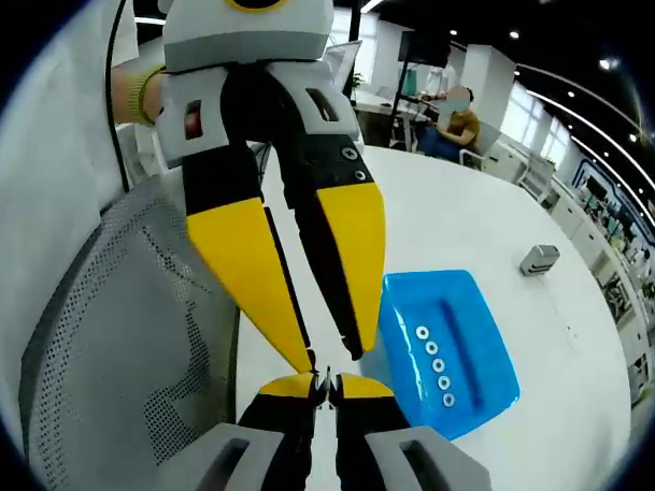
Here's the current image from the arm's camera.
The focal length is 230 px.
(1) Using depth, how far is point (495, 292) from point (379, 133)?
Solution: about 246.1 cm
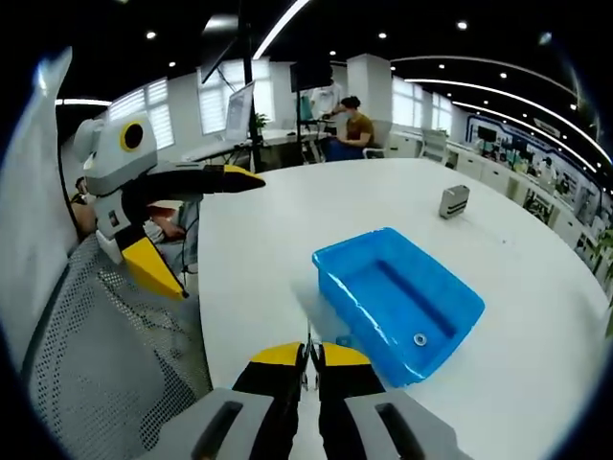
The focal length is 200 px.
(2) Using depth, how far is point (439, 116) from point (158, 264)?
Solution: about 734.2 cm
